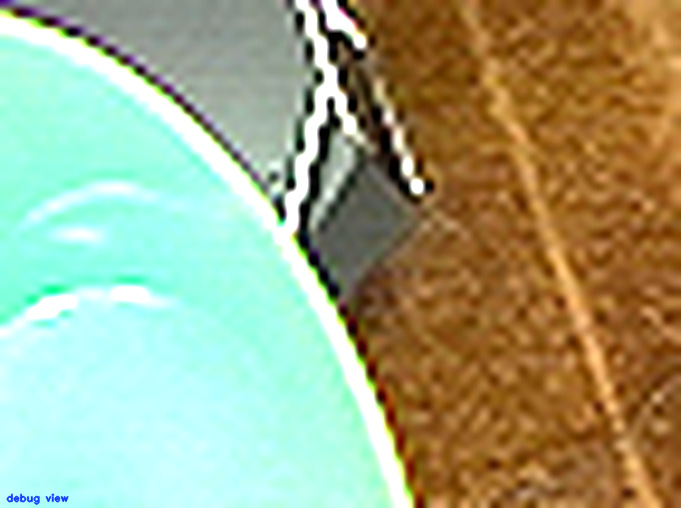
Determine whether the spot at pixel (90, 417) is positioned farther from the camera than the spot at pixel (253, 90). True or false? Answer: False.
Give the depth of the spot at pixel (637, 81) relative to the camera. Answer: Roughly 0.689 m from the viewpoint.
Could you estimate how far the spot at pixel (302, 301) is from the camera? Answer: Approximately 0.124 m.
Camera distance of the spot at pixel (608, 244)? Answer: The depth is 0.699 m.
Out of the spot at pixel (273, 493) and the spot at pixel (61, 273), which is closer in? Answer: The spot at pixel (273, 493), it seems.
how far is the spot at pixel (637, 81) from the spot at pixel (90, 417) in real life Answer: Approximately 0.610 m.
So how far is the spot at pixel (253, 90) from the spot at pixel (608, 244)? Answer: 0.365 m or so.
